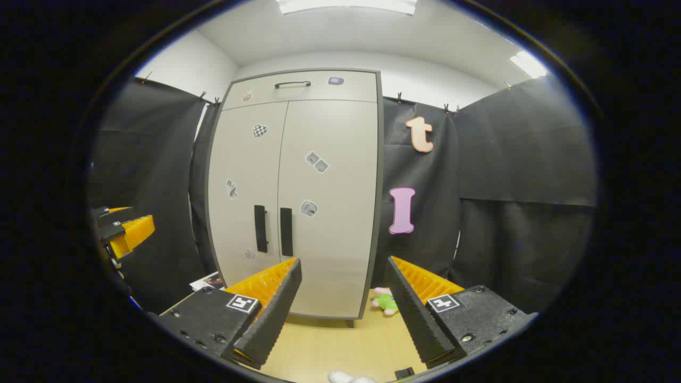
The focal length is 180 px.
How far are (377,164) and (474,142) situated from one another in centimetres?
97.2

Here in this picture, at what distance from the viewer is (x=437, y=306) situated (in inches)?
2.41

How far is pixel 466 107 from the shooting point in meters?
0.855

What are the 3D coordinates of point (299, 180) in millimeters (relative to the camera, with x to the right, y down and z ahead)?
(-108, -44, 432)

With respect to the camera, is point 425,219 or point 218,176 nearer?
point 218,176

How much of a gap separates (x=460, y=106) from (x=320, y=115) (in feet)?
4.546

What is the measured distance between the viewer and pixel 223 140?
1.362 ft

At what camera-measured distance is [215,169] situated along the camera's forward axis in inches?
16.48

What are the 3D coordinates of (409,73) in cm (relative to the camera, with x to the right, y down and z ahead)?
(59.8, -121.8, 102.9)

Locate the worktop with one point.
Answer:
(330, 345)

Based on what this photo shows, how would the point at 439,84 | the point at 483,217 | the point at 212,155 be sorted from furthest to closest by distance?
1. the point at 439,84
2. the point at 483,217
3. the point at 212,155

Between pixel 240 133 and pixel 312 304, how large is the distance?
671 millimetres

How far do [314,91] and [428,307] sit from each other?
574mm

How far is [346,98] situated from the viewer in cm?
42.4

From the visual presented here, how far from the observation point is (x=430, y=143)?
3.281 ft

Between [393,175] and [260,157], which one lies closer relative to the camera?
[260,157]

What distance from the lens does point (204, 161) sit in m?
0.891

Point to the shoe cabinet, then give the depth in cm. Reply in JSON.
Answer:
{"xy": [298, 191], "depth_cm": 43.4}

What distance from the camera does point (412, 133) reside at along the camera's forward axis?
994 millimetres
